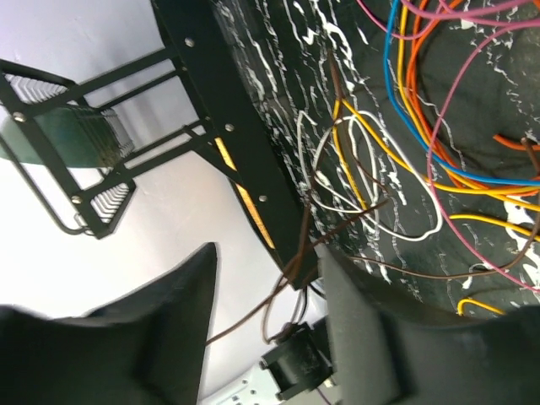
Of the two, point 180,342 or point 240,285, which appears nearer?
point 180,342

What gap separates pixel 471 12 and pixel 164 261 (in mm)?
694

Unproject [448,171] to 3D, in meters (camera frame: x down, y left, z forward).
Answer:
(-0.017, -0.088, 0.164)

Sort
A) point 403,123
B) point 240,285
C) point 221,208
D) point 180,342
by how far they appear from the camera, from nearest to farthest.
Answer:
point 180,342, point 403,123, point 221,208, point 240,285

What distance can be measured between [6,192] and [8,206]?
25 mm

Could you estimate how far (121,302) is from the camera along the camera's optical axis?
0.082 meters

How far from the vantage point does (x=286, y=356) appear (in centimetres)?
45.9

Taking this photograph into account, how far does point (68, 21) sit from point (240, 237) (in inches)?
20.29

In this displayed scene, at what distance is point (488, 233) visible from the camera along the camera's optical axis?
0.175m

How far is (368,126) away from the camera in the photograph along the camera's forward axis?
219 mm

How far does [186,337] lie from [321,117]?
234mm

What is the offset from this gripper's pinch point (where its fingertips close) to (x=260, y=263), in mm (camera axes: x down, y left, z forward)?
(118, 29, 641)

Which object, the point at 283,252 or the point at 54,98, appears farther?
the point at 283,252

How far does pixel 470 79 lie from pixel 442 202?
79mm

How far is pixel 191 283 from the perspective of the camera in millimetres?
95

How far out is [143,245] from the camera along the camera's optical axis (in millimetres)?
692

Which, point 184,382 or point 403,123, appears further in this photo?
point 403,123

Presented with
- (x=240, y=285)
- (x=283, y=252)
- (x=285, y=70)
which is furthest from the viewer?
(x=240, y=285)

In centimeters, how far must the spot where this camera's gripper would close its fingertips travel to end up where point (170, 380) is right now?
8.0

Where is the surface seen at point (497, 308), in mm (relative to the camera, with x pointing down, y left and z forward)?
(63, -138, 201)

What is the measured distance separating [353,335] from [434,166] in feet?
0.446

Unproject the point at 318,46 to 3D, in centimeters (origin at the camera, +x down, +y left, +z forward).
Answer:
(-11.2, -3.2, 23.2)

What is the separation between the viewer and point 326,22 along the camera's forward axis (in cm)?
21.0

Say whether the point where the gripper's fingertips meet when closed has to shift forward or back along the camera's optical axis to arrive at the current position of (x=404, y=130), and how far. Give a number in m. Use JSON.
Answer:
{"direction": "forward", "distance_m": 0.046}

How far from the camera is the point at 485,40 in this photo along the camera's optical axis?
12.5 centimetres

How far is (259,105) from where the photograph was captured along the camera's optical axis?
1.394ft

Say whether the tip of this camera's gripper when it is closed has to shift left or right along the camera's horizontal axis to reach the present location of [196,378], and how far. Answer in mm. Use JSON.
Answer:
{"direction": "left", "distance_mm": 22}
